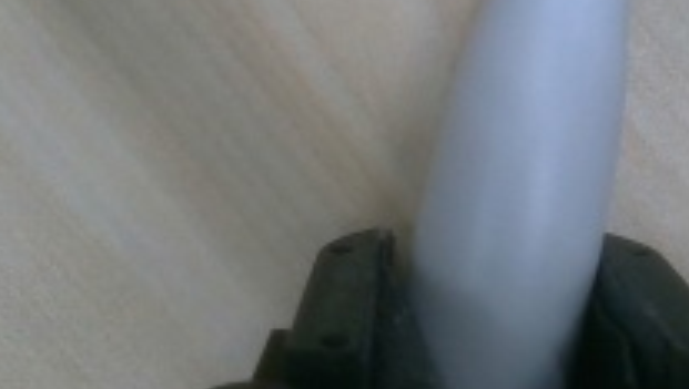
The tube @ x=534, y=91 sits 80 millimeters from the camera.
From the lens, pixel x=524, y=380 is about 81 millimeters away.
Seen from the camera, pixel x=494, y=157 lies at a depth of 81 millimeters.
The tube @ x=534, y=91 and pixel x=211, y=204 sit about 56 millimeters from each other.
The depth at pixel x=211, y=204 is 116 millimeters.
Between pixel x=534, y=320 and pixel x=244, y=38, the one that comes first in depth is pixel x=534, y=320.
The camera's distance to pixel x=550, y=201 comes out to 80 millimeters.
